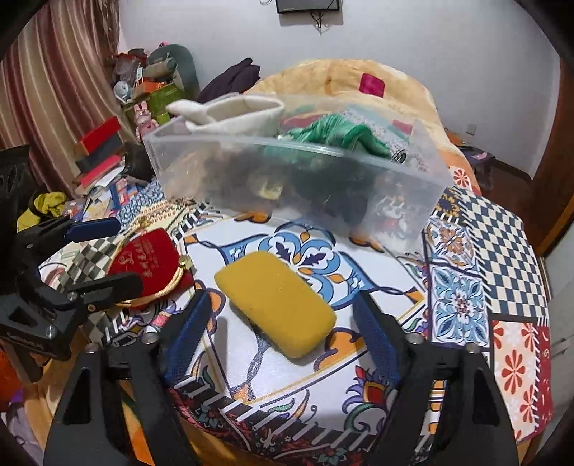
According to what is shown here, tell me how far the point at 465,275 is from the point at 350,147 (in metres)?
0.149

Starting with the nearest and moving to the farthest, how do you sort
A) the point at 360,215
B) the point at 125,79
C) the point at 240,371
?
the point at 240,371, the point at 360,215, the point at 125,79

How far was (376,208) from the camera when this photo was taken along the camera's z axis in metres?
0.144

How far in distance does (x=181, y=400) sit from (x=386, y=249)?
0.590ft

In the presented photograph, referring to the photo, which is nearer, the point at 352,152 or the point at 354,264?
the point at 352,152

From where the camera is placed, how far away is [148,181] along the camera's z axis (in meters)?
0.687

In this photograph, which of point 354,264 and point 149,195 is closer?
point 354,264

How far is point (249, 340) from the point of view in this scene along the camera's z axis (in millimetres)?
123

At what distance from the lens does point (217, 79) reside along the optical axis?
0.789 m

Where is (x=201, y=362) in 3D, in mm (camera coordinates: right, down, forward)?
(-48, 75, 113)

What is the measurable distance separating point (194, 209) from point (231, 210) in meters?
0.041

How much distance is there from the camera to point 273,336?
102 millimetres

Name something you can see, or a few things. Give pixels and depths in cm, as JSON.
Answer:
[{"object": "pouch", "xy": [145, 262], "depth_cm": 14.4}, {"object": "bin", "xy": [298, 183], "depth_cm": 15.4}, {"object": "yellow sponge", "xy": [274, 303], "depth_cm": 10.9}]

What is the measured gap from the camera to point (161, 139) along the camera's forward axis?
0.164 metres

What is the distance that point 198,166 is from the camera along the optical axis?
0.579 feet

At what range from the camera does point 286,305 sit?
0.108 m

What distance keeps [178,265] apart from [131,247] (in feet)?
0.143

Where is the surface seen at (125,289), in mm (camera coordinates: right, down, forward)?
(-96, 31, 110)
